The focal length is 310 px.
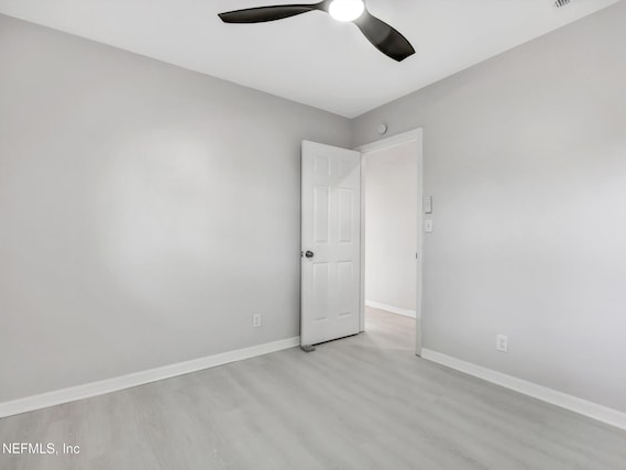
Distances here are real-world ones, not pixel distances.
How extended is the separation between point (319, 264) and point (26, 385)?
245 cm

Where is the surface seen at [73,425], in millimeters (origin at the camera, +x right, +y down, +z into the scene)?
(-1462, 1160, 1870)

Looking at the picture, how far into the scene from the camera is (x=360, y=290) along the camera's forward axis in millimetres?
3687

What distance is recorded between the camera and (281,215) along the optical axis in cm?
320

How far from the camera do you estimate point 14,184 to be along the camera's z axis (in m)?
1.99

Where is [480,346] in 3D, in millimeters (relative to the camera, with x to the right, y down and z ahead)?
(1376, 915, 2558)

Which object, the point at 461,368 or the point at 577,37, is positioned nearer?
the point at 577,37

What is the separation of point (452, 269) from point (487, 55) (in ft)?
5.77

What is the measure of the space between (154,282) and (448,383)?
2462 millimetres

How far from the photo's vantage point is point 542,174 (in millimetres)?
2236

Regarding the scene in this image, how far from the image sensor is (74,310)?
85.6 inches

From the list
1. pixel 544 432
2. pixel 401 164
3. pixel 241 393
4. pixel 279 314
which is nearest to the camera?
pixel 544 432

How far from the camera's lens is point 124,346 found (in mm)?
2360

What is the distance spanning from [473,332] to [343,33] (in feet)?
8.36

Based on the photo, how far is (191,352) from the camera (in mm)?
2662

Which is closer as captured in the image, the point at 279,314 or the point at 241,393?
the point at 241,393

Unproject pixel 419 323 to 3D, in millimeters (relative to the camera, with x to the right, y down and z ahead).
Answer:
(1025, 846, 2982)

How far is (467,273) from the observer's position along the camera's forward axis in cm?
267

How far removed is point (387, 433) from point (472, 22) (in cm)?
267

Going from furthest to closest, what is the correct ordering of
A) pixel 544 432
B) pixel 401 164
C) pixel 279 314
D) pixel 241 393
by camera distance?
pixel 401 164
pixel 279 314
pixel 241 393
pixel 544 432

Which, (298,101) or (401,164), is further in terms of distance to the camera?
(401,164)

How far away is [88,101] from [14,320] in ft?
5.16

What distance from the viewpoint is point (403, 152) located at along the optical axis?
4599 mm
